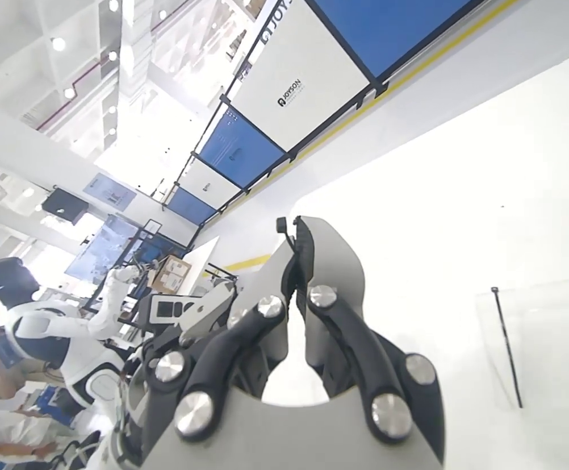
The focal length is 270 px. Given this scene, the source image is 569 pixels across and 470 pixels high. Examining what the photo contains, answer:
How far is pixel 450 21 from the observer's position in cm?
169.0

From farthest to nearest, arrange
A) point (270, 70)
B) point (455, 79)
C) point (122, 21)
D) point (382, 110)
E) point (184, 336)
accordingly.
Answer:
point (122, 21) → point (270, 70) → point (382, 110) → point (455, 79) → point (184, 336)

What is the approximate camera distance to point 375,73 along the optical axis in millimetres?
2105

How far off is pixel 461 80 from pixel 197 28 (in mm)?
5182

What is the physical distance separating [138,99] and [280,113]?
393.0 centimetres

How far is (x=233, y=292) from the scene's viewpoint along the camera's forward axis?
20.1 cm

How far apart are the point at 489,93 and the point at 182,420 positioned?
1.739 metres

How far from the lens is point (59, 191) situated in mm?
4059

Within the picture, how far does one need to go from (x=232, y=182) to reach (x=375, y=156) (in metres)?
2.457

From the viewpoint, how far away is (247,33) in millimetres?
4250

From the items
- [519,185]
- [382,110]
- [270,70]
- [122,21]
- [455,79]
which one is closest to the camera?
[519,185]

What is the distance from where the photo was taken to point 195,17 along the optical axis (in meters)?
4.784

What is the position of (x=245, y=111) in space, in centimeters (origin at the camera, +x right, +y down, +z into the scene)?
(-39.1, -134.0, 282.2)

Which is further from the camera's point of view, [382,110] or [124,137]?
[124,137]

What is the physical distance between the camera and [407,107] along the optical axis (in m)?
1.704

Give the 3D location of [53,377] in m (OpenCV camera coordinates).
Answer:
(-1.381, 0.857, 1.613)

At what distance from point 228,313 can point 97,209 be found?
5028 mm

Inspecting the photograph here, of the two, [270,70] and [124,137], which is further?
[124,137]

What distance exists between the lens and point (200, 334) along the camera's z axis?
197 mm

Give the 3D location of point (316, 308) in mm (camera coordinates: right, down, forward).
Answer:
(11, 24, 83)

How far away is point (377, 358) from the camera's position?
0.064 metres

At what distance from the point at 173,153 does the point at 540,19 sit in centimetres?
514.8

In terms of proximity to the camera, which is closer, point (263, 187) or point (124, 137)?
point (263, 187)
